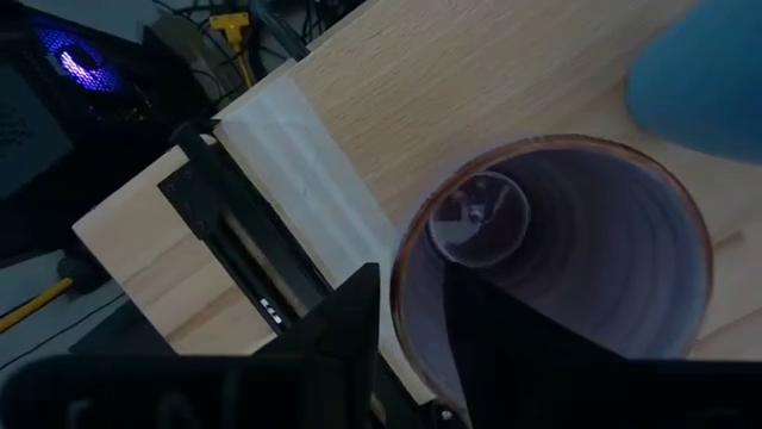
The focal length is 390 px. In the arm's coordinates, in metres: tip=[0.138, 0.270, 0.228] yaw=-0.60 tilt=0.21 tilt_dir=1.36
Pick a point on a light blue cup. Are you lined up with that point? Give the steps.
Light blue cup: pixel (694, 81)
Spot straight below the gripper: (418, 226)
Offset right in the picture: about 0.097 m
Offset up in the picture: about 0.063 m
Picture right, in the arm's axes = (cos(yaw), sin(yaw)) = (cos(-0.60), sin(-0.60)) = (0.825, -0.565)
Picture up, in the arm's axes = (-sin(yaw), cos(yaw)) = (0.565, 0.825)
Move = offset right * picture right + offset up * picture up = 0.097 * (0.825, -0.565) + 0.063 * (0.565, 0.825) = (0.116, -0.003) m
Goal = tip + move = (0.138, 0.270) + (0.116, -0.003) = (0.254, 0.267) m
Length of the move = sqrt(0.116^2 + (-0.003)^2) = 0.116 m
Lined up (within 0.02 m)? 0.116 >= 0.02, so no
